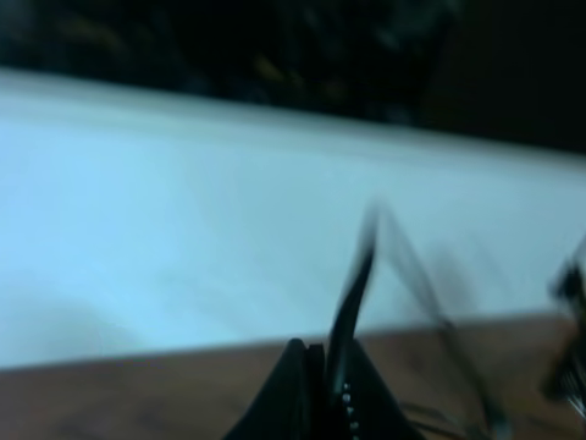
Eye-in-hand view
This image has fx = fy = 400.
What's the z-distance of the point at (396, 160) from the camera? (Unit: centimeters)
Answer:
About 57.1 cm.
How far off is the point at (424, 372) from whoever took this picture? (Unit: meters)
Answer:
About 0.698 m.
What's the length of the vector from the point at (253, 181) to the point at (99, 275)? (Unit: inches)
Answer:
About 9.1 in.
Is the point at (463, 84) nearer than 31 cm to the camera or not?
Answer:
Nope.
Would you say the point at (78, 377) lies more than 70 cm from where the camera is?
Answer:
Nope.
